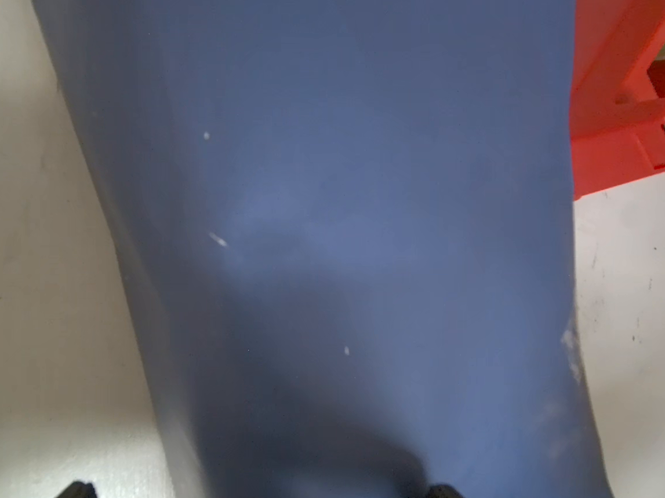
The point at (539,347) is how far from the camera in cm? 13.0
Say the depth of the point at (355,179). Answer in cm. 8.4
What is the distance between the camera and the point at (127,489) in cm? 11.6
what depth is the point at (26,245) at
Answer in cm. 10.4
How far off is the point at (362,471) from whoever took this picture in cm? 8.9
